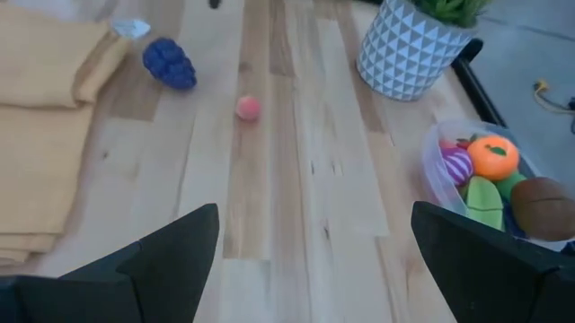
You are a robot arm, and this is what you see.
1. Please identify which of the tupperware located at (448, 183) and the spot at (334, 49) is nearest the camera.
tupperware located at (448, 183)
2. Measure how far the tupperware located at (448, 183) and the spot at (334, 49) are from each other. (Unit: cm) Just the number.
29.5
3. Quick one: the spot at (558, 94) or the spot at (440, 287), which is farther out from the camera?
spot at (558, 94)
4. depth from camera for the spot at (26, 248)
(Unit: cm) Just the number.
21.6
5. Is the spot at (488, 54) nearer the camera than the spot at (35, 27) is? Reply YES or NO.
NO
6. What's the straight distance from the spot at (35, 27) over to the spot at (26, 248)? (Unit: cm) Just the number.
26.3
7. Determine the distance from the spot at (309, 84) to the spot at (440, 287). (Unit: cm) Just the number.
36.5
8. I'm wondering how far the spot at (488, 54) is from the spot at (558, 94). (Unit: cm) Just the number.
67.6
